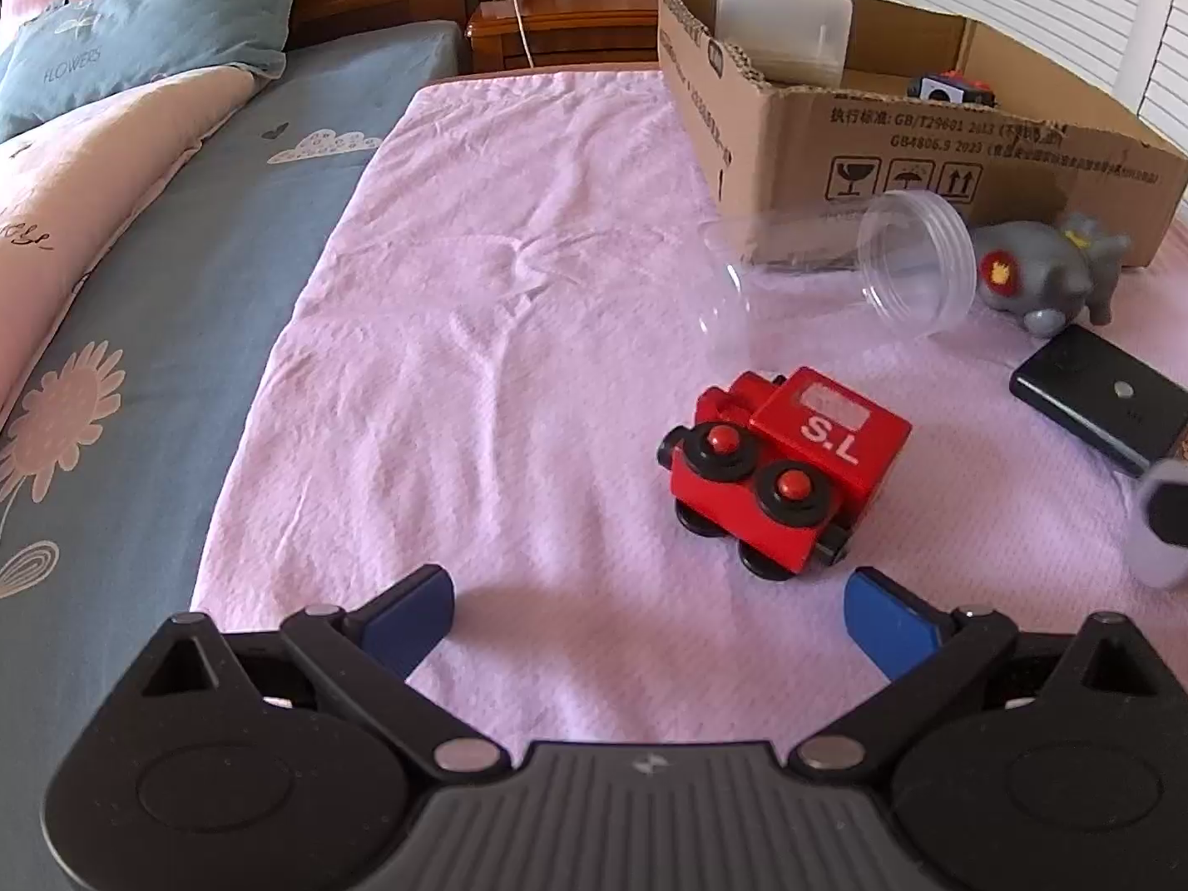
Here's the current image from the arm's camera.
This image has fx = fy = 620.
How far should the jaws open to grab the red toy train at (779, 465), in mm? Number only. 47
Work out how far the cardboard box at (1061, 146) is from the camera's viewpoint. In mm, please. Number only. 197
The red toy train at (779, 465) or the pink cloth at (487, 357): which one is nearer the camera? red toy train
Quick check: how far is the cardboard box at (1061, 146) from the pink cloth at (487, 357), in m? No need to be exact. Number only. 0.24
